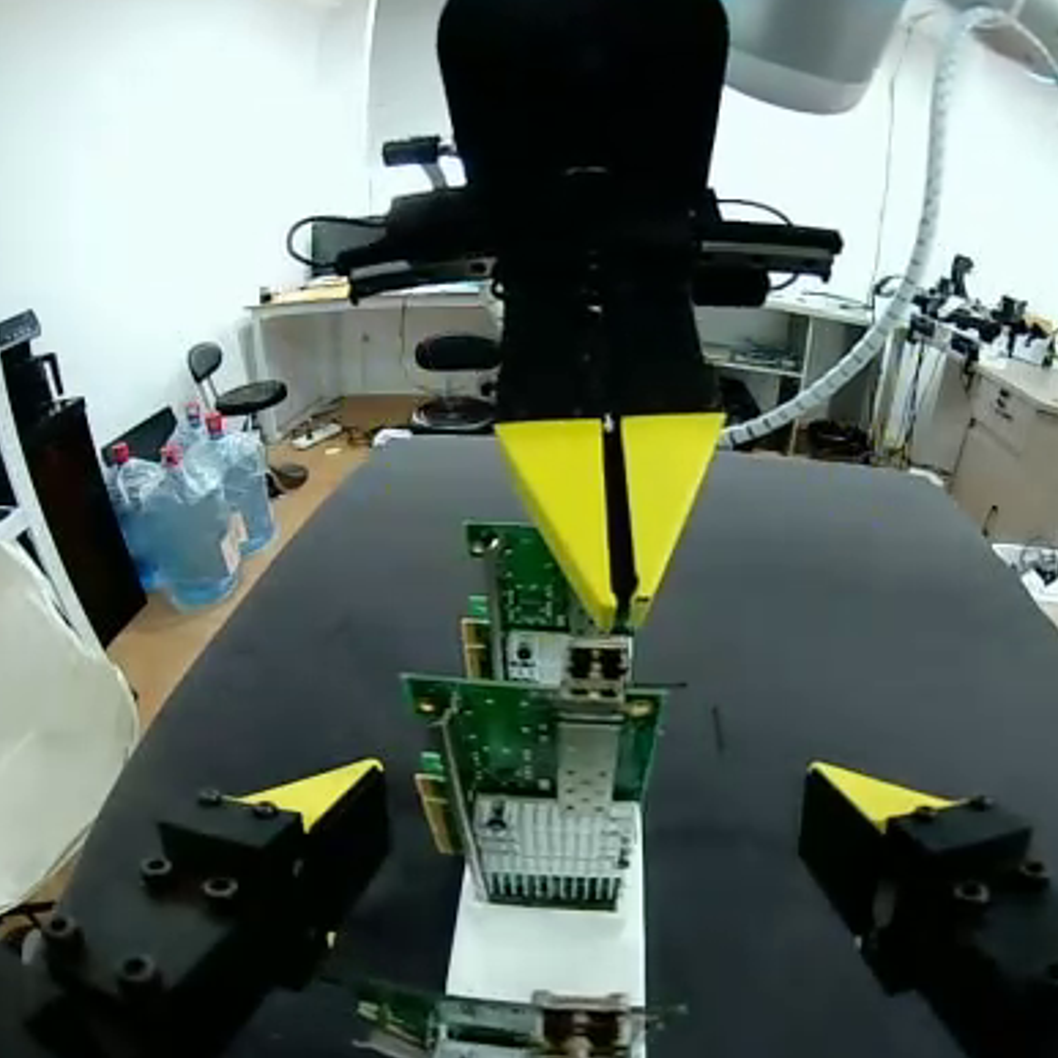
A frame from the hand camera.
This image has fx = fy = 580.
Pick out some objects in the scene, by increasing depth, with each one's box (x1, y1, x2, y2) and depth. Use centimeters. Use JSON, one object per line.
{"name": "green circuit board", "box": [402, 675, 667, 801], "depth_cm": 14.5}
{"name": "green circuit board", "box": [465, 522, 591, 632], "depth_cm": 21.2}
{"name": "large plastic water bottle", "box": [104, 443, 161, 588], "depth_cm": 136.6}
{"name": "large plastic water bottle", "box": [142, 446, 241, 610], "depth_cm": 144.4}
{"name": "large plastic water bottle", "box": [200, 413, 276, 555], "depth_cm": 156.6}
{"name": "black stool", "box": [413, 334, 500, 435], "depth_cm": 187.8}
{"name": "black stool", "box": [189, 342, 309, 498], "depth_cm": 187.8}
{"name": "black monitor", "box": [309, 216, 383, 273], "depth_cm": 254.2}

